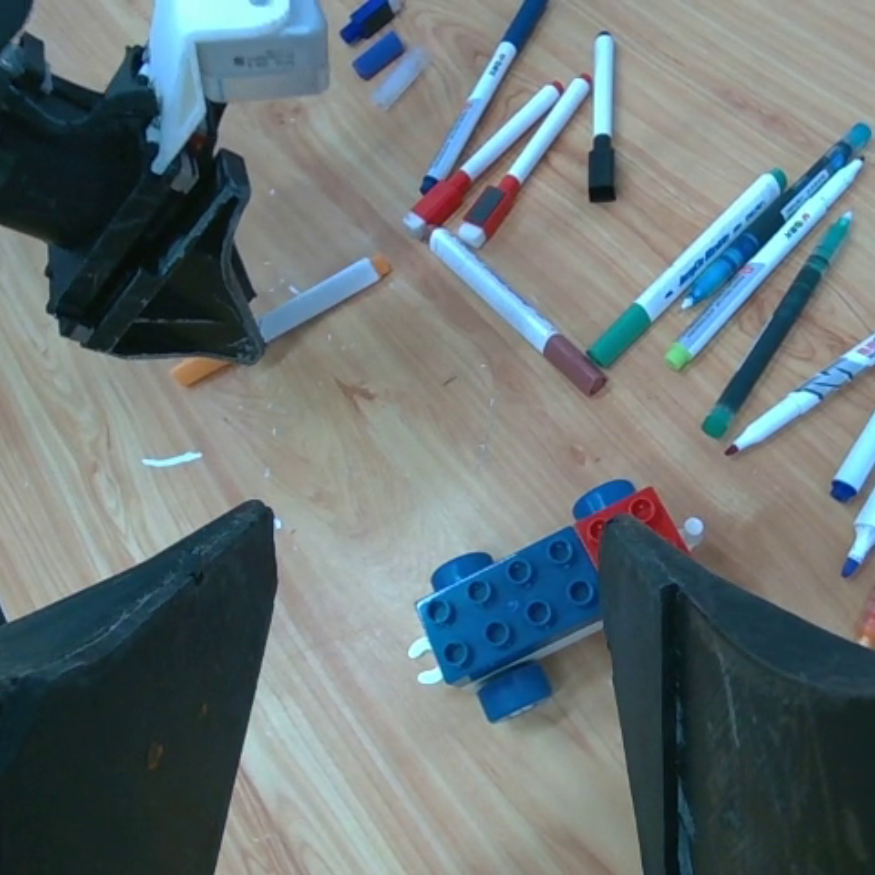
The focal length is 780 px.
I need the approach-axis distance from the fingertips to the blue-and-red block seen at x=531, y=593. The gripper's remaining advance to be level with the blue-and-red block seen at x=531, y=593 is 2.0 inches.
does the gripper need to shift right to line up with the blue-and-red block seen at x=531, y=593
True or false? True
